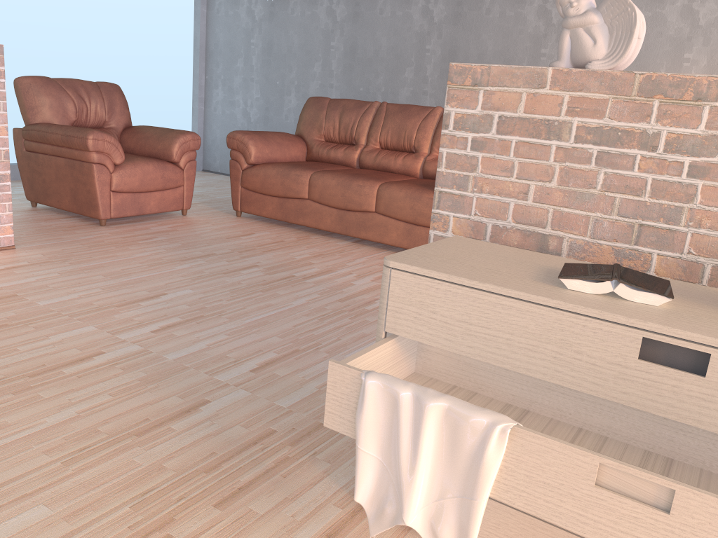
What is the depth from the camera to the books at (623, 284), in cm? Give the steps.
Edge pixels: (560, 272), (672, 293)
Physical span parallel to the image plane ≈ 23.1 cm
Span in the image = sqrt((672 - 560)^2 + (293 - 272)^2) = 114 px
Focal length ≈ 620 px
Depth = focal length * physical span / span in the image = 620 * 23.1 / 114 = 125.6 cm
